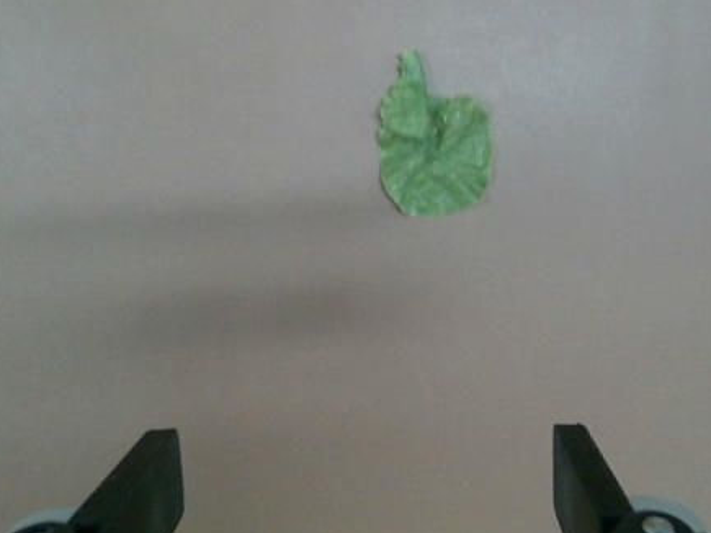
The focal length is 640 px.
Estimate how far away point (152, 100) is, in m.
0.57
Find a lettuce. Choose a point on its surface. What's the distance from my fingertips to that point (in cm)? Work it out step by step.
Where the fingertips would meet: pixel (369, 435), depth ≈ 16.4 cm
Lettuce: pixel (437, 144), depth ≈ 56.9 cm
Forward = object depth - fingertip depth = 56.9 - 16.4 = 40.5 cm
Right of the fingertips ≈ 3.4 cm
Down from the fingertips ≈ -11.4 cm
Distance = √(forward² + right² + down²) = √(40.5² + 3.4² + (-11.4)²) = 42.2 cm
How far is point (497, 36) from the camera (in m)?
0.56
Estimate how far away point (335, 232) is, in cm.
58.0
